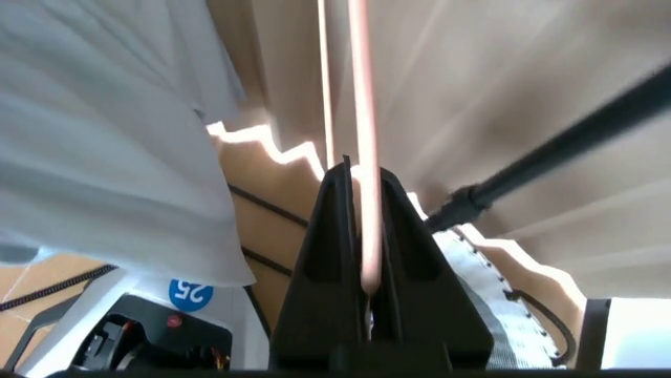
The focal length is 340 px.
Find the depth of the spot at pixel (307, 144).
Answer:
About 114.7 cm.
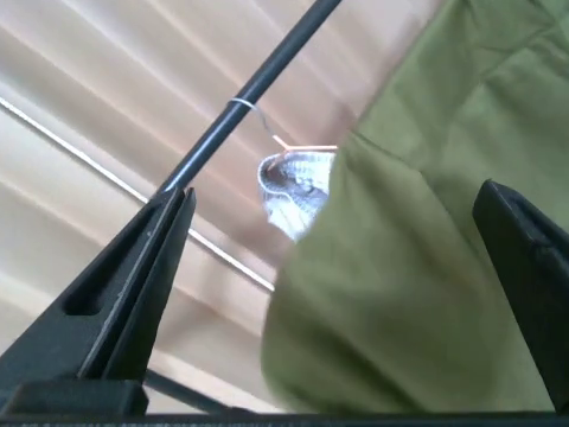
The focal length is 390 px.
Find the depth of the spot at pixel (117, 21).
Answer:
About 59.1 cm.
